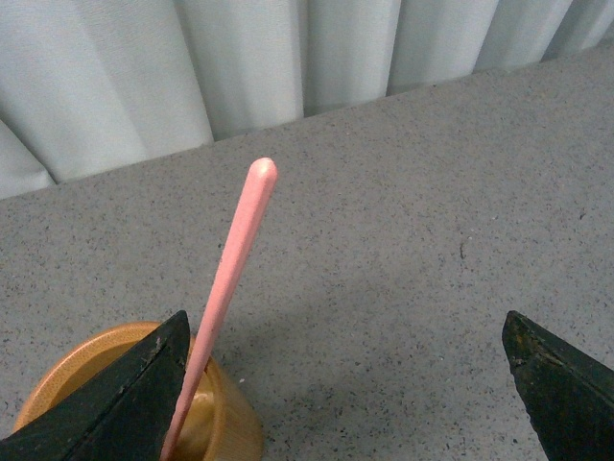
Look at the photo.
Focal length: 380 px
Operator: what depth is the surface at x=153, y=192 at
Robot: About 376 mm.
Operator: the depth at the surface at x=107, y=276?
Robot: Maybe 326 mm.
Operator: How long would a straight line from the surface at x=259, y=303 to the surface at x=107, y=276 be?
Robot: They're about 135 mm apart.
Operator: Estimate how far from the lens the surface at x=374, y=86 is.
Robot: Approximately 461 mm.
